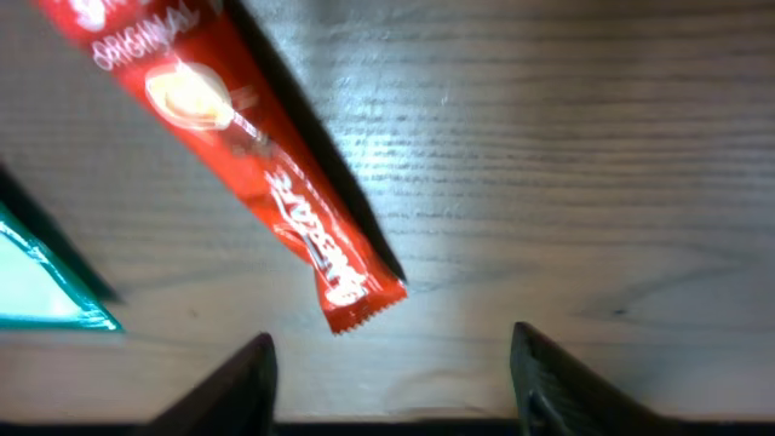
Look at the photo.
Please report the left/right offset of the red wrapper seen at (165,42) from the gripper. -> 4.1 centimetres to the left
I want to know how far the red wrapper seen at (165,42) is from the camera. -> ~7.3 centimetres
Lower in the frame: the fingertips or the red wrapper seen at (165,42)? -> the fingertips
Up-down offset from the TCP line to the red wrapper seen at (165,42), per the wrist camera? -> 7.0 centimetres up
